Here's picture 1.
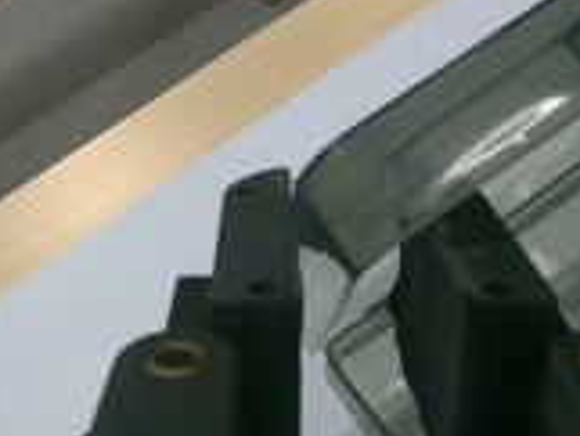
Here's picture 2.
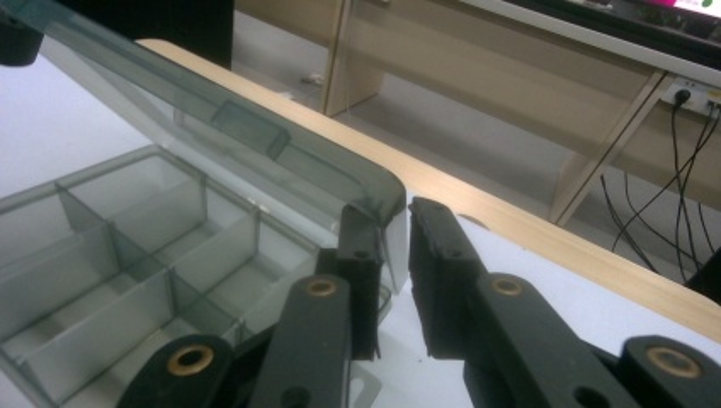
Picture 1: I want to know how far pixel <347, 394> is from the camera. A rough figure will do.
I'd estimate 19 cm.
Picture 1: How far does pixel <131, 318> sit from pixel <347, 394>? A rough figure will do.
Straight line: 12 cm.
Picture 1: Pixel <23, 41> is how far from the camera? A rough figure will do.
213 cm from the camera.
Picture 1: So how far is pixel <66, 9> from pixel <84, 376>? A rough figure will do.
Looks like 208 cm.
